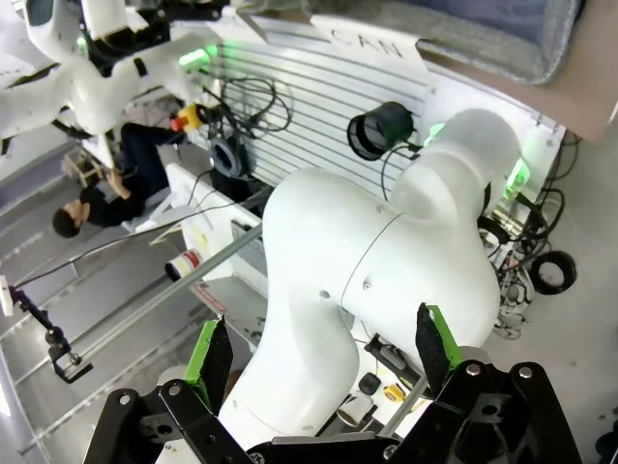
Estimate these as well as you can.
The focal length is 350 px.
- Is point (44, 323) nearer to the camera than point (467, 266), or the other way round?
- point (467, 266)
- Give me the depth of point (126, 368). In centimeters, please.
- 234.2 cm
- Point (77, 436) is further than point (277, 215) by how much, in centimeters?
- 149.0 cm
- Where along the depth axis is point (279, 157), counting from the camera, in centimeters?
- 91.8 cm
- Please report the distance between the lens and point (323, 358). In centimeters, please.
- 31.5 cm
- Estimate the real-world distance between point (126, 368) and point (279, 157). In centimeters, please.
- 232.0 cm
